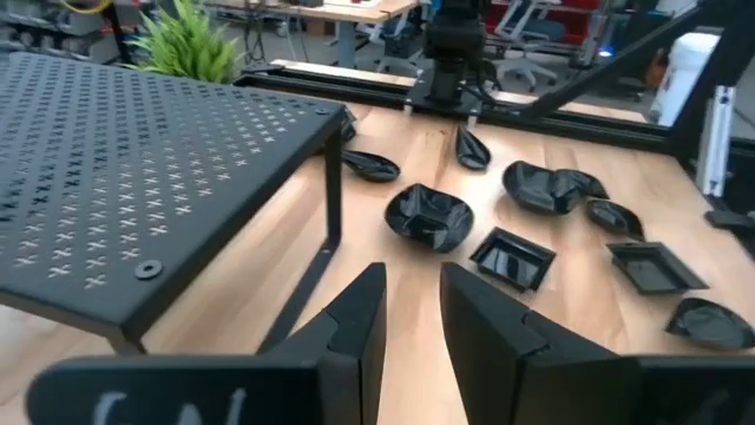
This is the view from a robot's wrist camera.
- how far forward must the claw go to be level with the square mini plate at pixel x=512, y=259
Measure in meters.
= 0.216
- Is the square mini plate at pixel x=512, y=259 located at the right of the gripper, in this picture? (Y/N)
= Y.
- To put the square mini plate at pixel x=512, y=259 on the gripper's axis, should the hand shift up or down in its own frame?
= down
